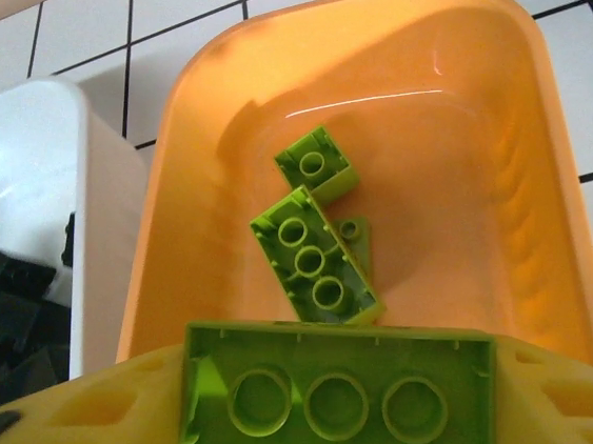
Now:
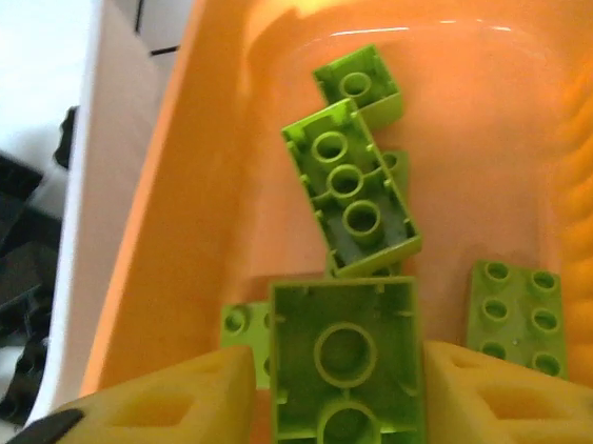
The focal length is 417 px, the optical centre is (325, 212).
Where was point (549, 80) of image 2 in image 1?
[484, 132]
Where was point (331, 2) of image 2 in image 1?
[285, 89]
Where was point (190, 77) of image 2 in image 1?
[165, 183]
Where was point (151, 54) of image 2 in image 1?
[137, 149]
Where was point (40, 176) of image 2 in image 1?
[54, 270]
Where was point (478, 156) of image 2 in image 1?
[431, 208]
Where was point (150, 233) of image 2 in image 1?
[143, 325]
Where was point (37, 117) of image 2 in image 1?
[45, 218]
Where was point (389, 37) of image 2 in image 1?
[341, 110]
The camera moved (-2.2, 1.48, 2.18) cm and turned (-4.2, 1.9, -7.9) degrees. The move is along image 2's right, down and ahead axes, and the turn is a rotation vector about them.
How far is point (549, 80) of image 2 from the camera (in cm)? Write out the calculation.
Same point in image 1: (484, 132)
Lens distortion: small
Without the rotation = (484, 132) rotated by (4.2, -1.9, 7.9) degrees = (482, 123)
Shift in x = 482 − 549 = -67 px
Pixels from centre = 482 − 325 = 157 px
Depth = (focal length × move right − pixels from centre × move ahead) / shift = (417 × (-2.2) − 157 × 2.18) / (-67) = (-917.4 − 342.26) / (-67) = -1259.66 / (-67) = 18.8 cm
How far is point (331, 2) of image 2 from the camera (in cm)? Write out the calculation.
Same point in image 1: (285, 89)
Lens distortion: small
Without the rotation = (285, 89) rotated by (4.2, -1.9, 7.9) degrees = (290, 49)
Shift in y = 49 − 2 = 47 px
Pixels from centre = 49 − 212 = -163 px
Depth = (focal length × move down − pixels from centre × move ahead) / shift = (417 × 1.48 − (-163) × 2.18) / 47 = (617.16 − (-355.34)) / 47 = 972.5 / 47 = 20.7 cm
